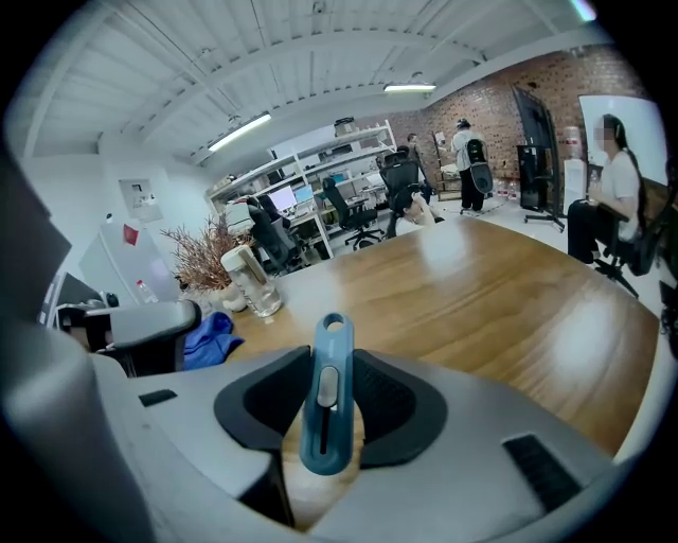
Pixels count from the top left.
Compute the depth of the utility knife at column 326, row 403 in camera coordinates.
About 8.5 centimetres.

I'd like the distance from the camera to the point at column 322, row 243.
About 251.2 centimetres.

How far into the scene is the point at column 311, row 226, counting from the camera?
About 257.2 centimetres.

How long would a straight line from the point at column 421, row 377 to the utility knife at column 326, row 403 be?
About 6.2 centimetres.

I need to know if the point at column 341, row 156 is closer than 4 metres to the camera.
Yes.

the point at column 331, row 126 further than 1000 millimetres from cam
Yes.

